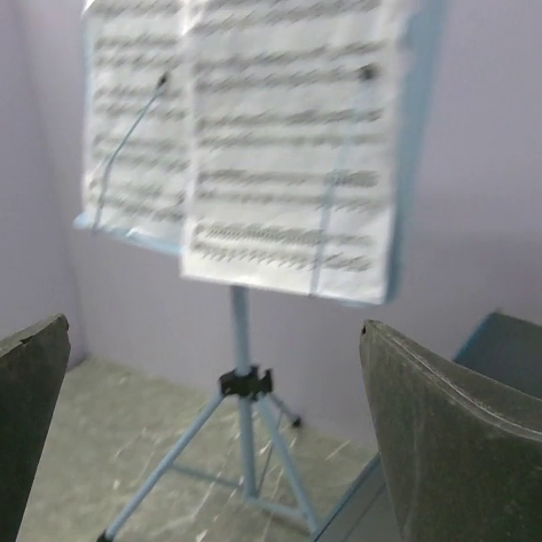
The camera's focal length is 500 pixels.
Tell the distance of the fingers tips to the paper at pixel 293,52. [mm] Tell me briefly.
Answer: Approximately 353 millimetres.
